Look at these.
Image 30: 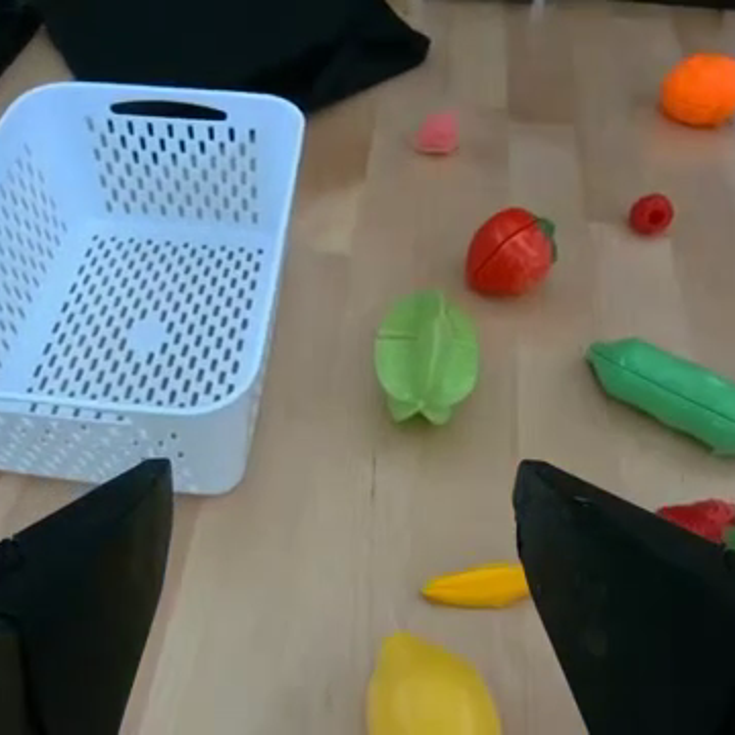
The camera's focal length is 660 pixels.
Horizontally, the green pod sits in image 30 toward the right.
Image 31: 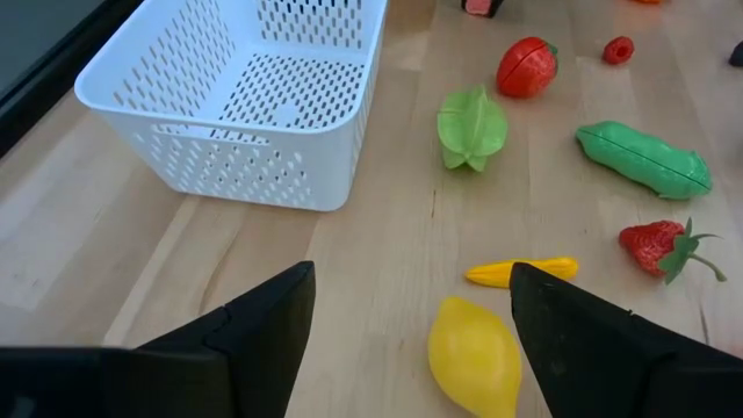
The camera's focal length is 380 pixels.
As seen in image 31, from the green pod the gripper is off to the left.
